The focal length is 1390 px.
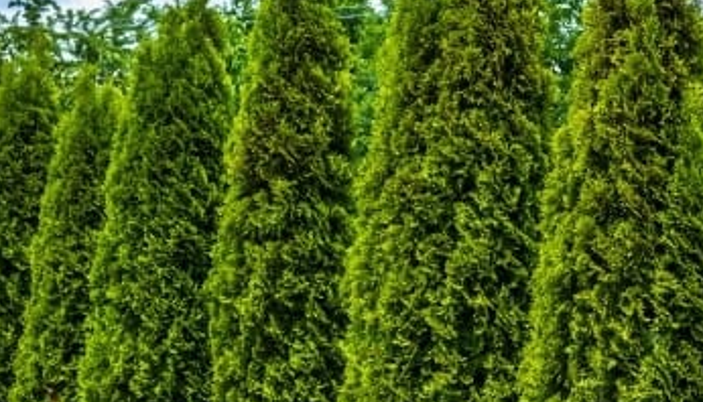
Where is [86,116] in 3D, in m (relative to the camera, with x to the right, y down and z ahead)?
(-1.92, -0.61, 10.01)

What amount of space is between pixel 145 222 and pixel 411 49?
2698mm

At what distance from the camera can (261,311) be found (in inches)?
297

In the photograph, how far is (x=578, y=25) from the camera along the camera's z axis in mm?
8099

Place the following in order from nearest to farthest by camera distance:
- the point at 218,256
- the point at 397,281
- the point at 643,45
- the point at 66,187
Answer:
the point at 643,45 < the point at 397,281 < the point at 218,256 < the point at 66,187

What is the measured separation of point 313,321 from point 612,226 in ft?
7.85

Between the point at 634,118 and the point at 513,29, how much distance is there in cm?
118

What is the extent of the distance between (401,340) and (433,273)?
0.35m

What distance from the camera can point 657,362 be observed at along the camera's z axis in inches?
212

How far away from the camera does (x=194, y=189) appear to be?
880 centimetres

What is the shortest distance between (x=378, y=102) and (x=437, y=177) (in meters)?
0.62

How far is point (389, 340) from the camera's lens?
6629 millimetres

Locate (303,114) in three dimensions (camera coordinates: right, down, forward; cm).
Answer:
(-26, -48, 766)

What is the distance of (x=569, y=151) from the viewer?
577 centimetres

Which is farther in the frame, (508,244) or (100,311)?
(100,311)

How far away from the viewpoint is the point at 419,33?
6753 mm

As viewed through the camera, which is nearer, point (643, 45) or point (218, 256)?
point (643, 45)

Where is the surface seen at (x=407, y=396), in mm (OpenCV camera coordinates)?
(261, 917, 6537)

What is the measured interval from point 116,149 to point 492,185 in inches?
139

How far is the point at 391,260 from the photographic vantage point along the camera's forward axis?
21.9 ft

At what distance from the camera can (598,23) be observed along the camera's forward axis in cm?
573

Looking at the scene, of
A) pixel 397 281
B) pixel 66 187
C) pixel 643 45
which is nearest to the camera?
pixel 643 45
